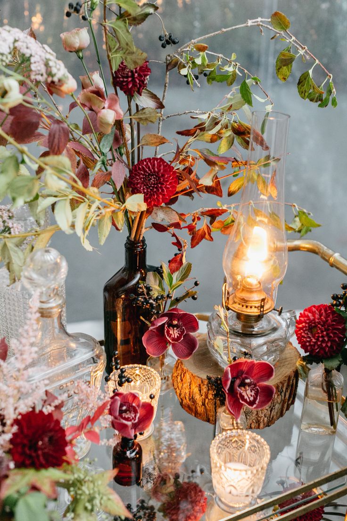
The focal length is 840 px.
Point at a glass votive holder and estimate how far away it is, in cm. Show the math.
Pixel: (237, 467)
Opposite edges: (234, 510), (242, 430)
Apparent size = sqrt((242 - 234)**2 + (510 - 430)**2) = 80 px
Physical size ~ 9.2 cm
Distance from the camera = focal length * physical size / apparent size = 840 * 9.2 / 80 = 96.6 cm
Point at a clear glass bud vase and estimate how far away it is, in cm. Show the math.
Pixel: (322, 401)
Opposite edges: (317, 433), (323, 365)
Apparent size = sqrt((323 - 317)**2 + (433 - 365)**2) = 68 px
Physical size ~ 8.9 cm
Distance from the camera = focal length * physical size / apparent size = 840 * 8.9 / 68 = 109.9 cm
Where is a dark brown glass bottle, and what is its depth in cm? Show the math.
Pixel: (125, 310)
Opposite edges: (121, 364), (131, 241)
Apparent size = sqrt((131 - 121)**2 + (364 - 241)**2) = 123 px
Physical size ~ 16.1 cm
Distance from the camera = focal length * physical size / apparent size = 840 * 16.1 / 123 = 110.0 cm
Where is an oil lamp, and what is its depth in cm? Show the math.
Pixel: (255, 254)
Opposite edges: (243, 356), (272, 112)
Apparent size = sqrt((272 - 243)**2 + (356 - 112)**2) = 246 px
Physical size ~ 31.6 cm
Distance from the camera = focal length * physical size / apparent size = 840 * 31.6 / 246 = 107.9 cm
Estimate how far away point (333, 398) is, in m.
1.071
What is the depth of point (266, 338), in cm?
108.9
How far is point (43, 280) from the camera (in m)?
0.893
